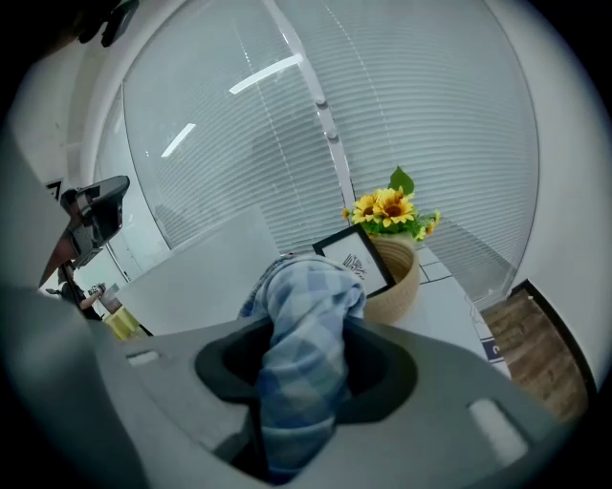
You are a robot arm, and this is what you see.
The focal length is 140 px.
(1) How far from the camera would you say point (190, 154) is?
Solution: About 46.9 centimetres
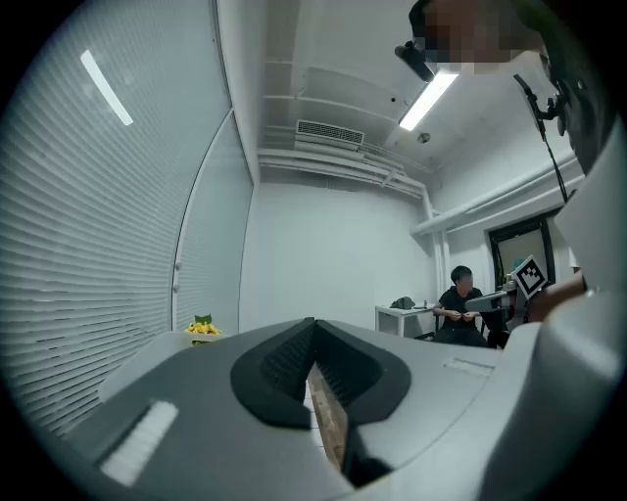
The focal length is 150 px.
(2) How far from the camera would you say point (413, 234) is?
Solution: About 273.0 centimetres
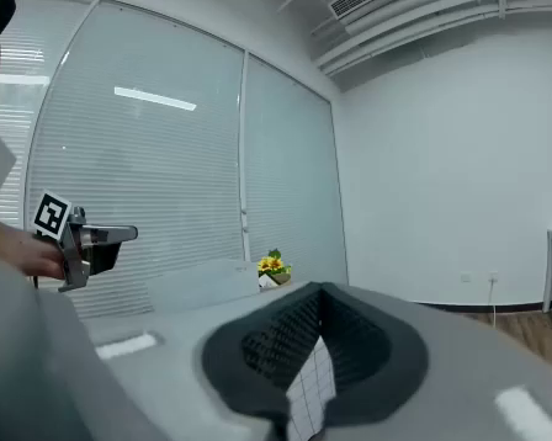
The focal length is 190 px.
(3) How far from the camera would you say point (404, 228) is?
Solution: About 151.2 centimetres
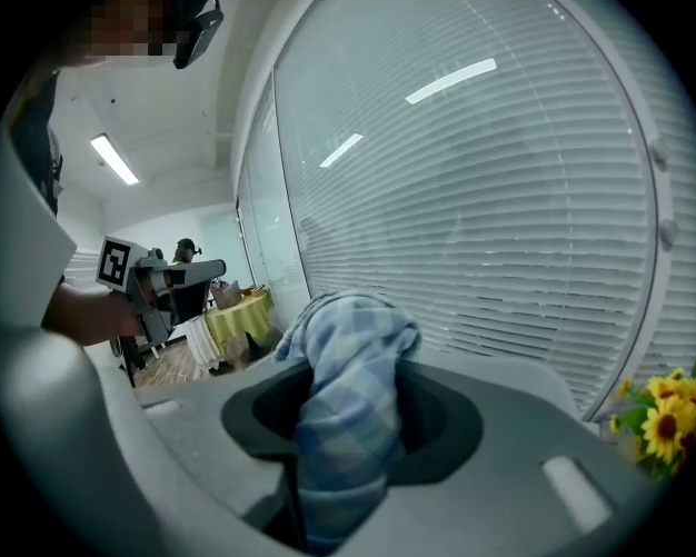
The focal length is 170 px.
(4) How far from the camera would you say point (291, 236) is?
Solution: About 87.8 centimetres
